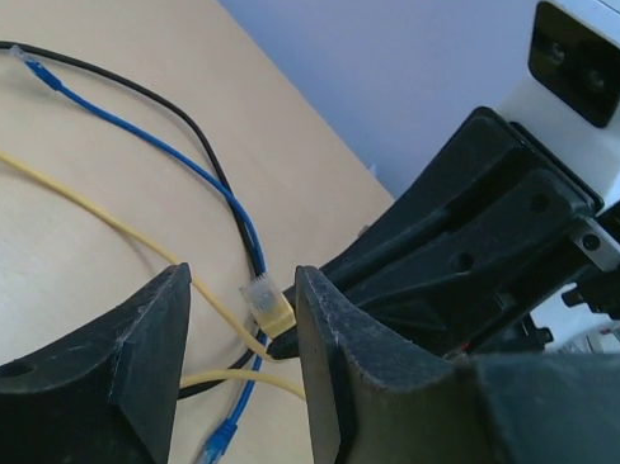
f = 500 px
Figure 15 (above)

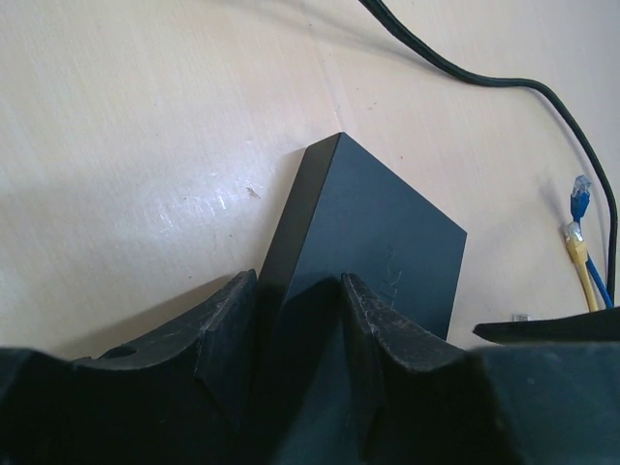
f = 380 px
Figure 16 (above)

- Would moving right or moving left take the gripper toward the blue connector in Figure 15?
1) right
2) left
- 2
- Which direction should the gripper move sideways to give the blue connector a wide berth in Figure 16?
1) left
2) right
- 1
